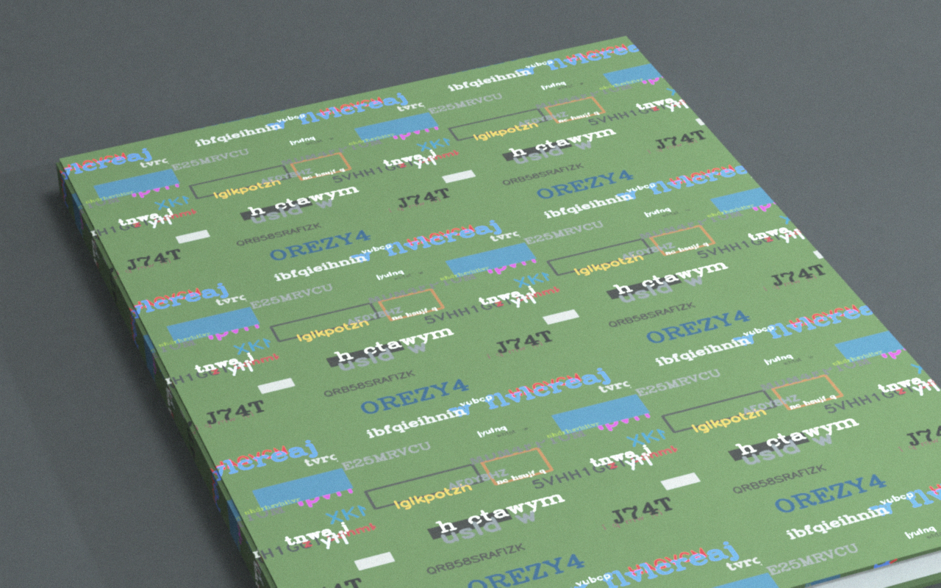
> The spot at (x=243, y=173) is how far from the camera?
[A] 41 centimeters
[B] 139 centimeters
[C] 75 centimeters
[D] 22 centimeters
C
> Distance of the spot at (x=718, y=506) from the lens?
[A] 104 centimeters
[B] 39 centimeters
[C] 170 centimeters
[D] 63 centimeters
D
> Please report the distance between the lens and the spot at (x=609, y=574).
[A] 106 centimeters
[B] 61 centimeters
B
> How far does the spot at (x=247, y=510) lie from the point of view of this shot?
[A] 64 centimeters
[B] 97 centimeters
A
> Need depth of the spot at (x=360, y=359) from the camera.
[A] 106 centimeters
[B] 68 centimeters
B
